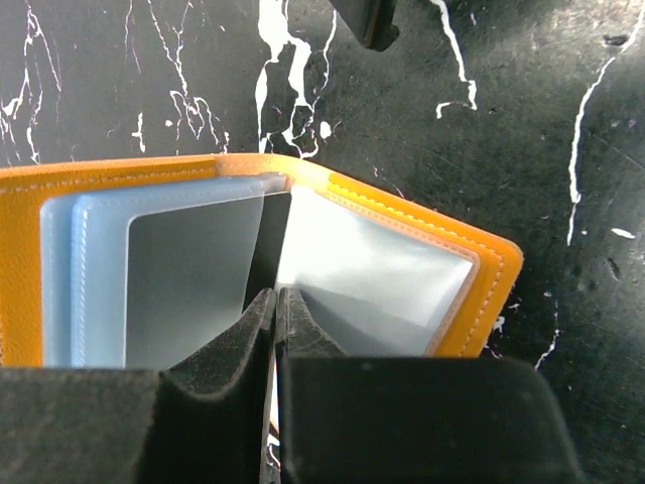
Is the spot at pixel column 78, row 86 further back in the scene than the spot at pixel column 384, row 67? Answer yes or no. yes
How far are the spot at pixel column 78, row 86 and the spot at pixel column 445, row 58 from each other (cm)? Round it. 17
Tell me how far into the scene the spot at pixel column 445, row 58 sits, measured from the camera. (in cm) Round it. 11
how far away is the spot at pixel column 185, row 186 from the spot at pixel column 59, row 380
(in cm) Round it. 9
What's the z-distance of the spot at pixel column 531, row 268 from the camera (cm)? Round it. 11
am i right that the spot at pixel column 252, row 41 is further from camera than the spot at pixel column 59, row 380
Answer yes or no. yes
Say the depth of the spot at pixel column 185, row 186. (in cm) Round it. 12
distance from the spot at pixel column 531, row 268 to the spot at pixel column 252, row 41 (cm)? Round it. 11
